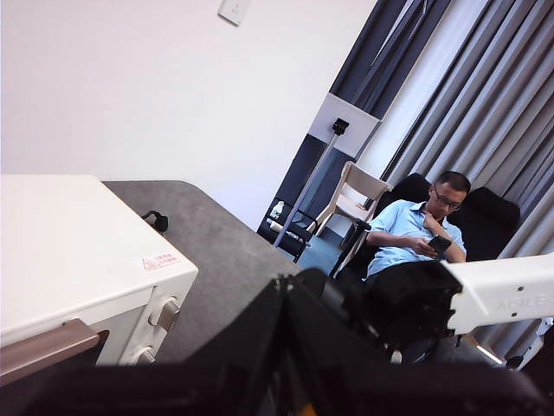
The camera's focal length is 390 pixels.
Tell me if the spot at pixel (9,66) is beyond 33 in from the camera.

No.

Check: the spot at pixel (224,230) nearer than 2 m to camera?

Yes.

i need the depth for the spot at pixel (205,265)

Around 82.2 cm.

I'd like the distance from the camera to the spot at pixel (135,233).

Around 43.5 cm.

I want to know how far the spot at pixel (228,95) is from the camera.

Around 106.7 cm.

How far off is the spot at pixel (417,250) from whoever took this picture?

Around 176.2 cm.

